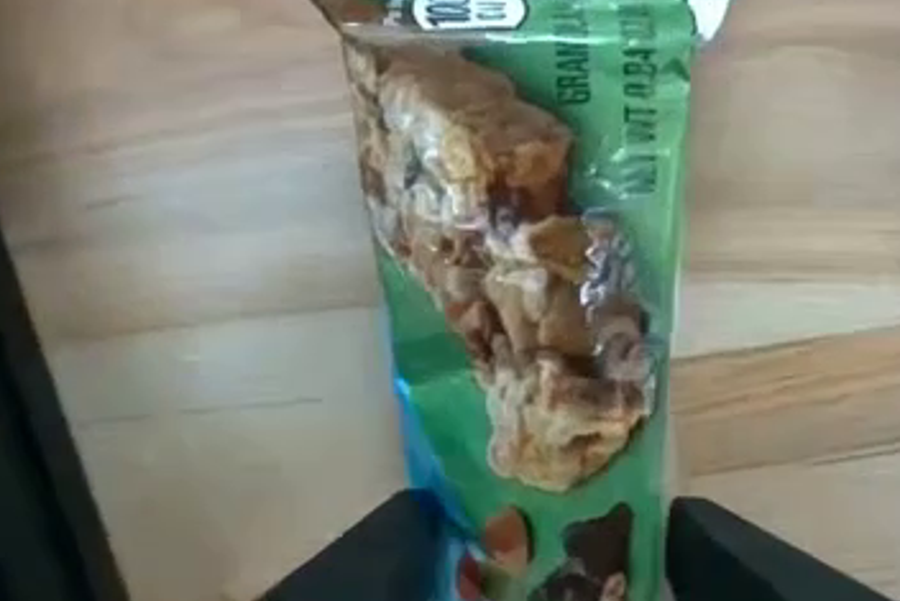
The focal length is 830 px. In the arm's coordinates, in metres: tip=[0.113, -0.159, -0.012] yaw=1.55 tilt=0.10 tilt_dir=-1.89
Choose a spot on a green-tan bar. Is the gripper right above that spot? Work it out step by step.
Green-tan bar: pixel (522, 361)
Spot straight below the gripper: (568, 534)
Offset right in the image ≈ -0.006 m
Offset up in the image ≈ 0.028 m
Image right, in the arm's axes = (cos(yaw), sin(yaw)) = (cos(1.55), sin(1.55)) = (0.021, 1.000)
Image up, in the arm's axes = (-sin(yaw), cos(yaw)) = (-1.000, 0.021)
Move = offset right × image right + offset up × image up = -0.006 × (0.021, 1.000) + 0.028 × (-1.000, 0.021) = (-0.028, -0.005) m
Goal = tip + move = (0.113, -0.159) + (-0.028, -0.005) = (0.085, -0.164) m
Distance to move = √((-0.028)² + (-0.005)²) = 0.028 m
Lined up (within 0.02 m)? 0.028 ≥ 0.02, so no
